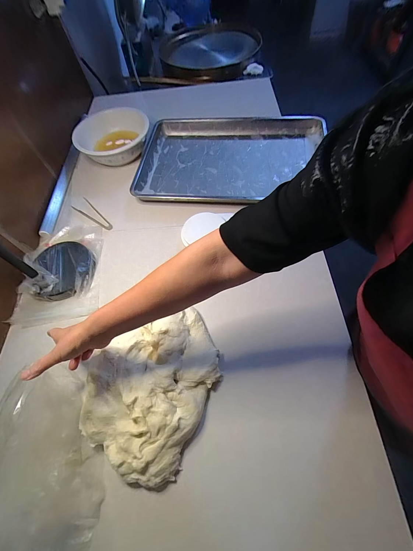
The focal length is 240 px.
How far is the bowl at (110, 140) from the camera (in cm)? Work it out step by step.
Opposite edges: (71, 136), (146, 136)
Real span across the view ≈ 26.7 cm
Span in pixels = 146 - 71 = 75 px
Depth = focal length × real span / span in pixels = 240 × 26.7 / 75 = 85.4 cm
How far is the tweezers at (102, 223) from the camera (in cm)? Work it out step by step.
Opposite edges: (72, 205), (111, 230)
Real span across the view ≈ 14.4 cm
Span in pixels = √((111 - 72)² + (230 - 205)²) = 46 px
Depth = focal length × real span / span in pixels = 240 × 14.4 / 46 = 75.1 cm
